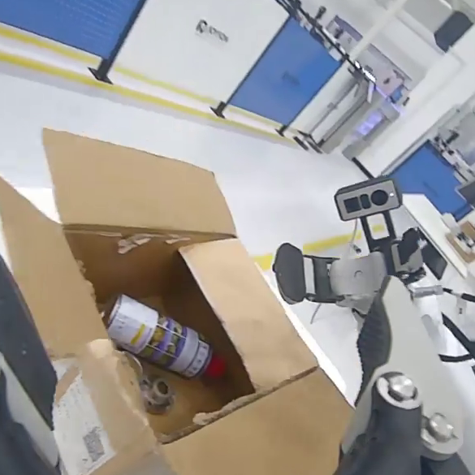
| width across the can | 2.5 inches |
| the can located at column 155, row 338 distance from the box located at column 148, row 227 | 5.8 inches |
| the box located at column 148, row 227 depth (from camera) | 19.4 inches |
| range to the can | 20.4 inches |
